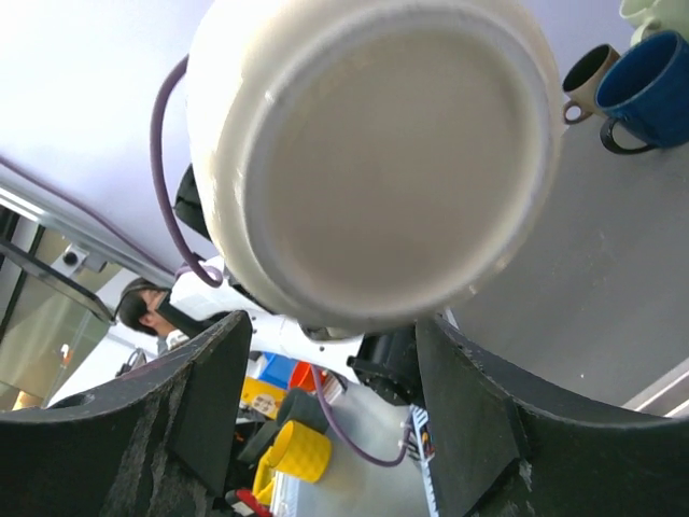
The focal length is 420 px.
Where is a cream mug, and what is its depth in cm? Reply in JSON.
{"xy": [374, 139], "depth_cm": 8.3}
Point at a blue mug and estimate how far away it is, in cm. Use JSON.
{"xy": [651, 110], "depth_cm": 41.3}
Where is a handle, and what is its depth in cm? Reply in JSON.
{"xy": [606, 129], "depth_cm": 44.0}
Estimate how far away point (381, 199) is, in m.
0.091
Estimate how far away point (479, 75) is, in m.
0.082
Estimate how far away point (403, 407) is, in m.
0.645
